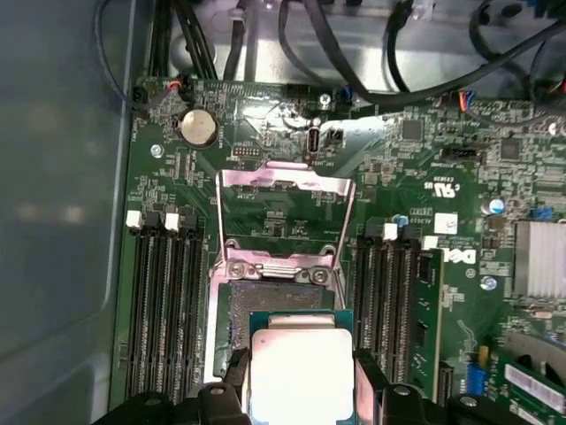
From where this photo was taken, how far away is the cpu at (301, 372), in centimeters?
Depth: 14.5 cm.

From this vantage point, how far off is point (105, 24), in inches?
The camera is 6.7 in from point (105, 24).

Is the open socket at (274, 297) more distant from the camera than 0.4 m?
No.

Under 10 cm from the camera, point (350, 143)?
No.

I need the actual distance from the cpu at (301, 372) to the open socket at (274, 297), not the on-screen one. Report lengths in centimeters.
I'd say 5.6 cm.

